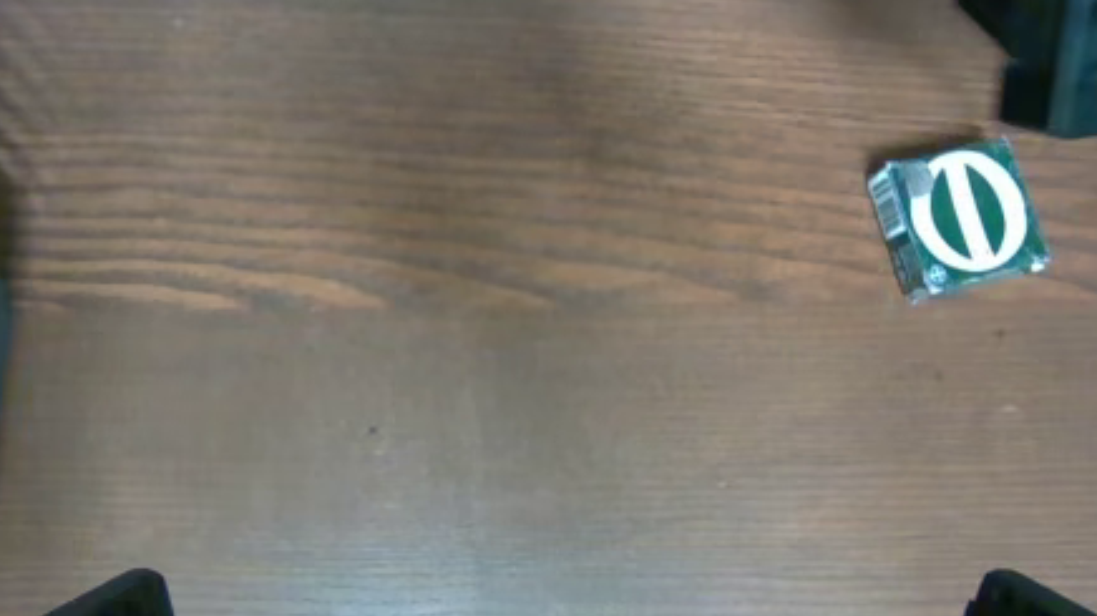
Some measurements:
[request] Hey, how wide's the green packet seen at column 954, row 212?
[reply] ~71 mm
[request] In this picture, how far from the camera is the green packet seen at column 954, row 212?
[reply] ~383 mm
